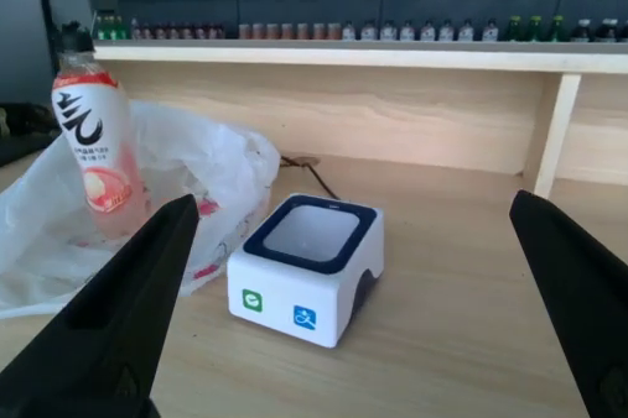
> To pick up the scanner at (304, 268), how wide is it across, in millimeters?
Roughly 110 mm.
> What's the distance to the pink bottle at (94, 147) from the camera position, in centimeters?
Roughly 40.7 cm from the viewpoint.
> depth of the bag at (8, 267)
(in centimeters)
It's about 37.5 cm away.
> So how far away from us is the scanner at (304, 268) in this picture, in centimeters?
29.9 cm or so.
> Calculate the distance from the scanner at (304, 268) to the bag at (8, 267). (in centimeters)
I'd say 28.6 cm.
